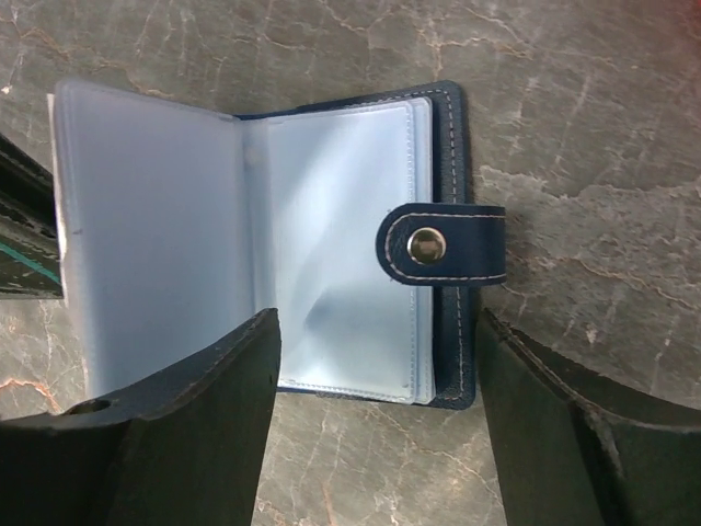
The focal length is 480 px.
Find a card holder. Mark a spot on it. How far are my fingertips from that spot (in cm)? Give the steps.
Where the fingertips would meet: at (377, 318), depth ~ 15.0 cm
Card holder: at (234, 216), depth ~ 16.6 cm
Forward = object depth - fingertip depth = 16.6 - 15.0 = 1.6 cm
Right of the fingertips ~ -5.0 cm
Down from the fingertips ~ -3.4 cm
Distance = sqrt(forward**2 + right**2 + down**2) = sqrt(1.6**2 + (-5.0)**2 + (-3.4)**2) = 6.3 cm
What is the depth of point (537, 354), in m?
0.103
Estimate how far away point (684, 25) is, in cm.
12.8
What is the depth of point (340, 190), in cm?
15.8
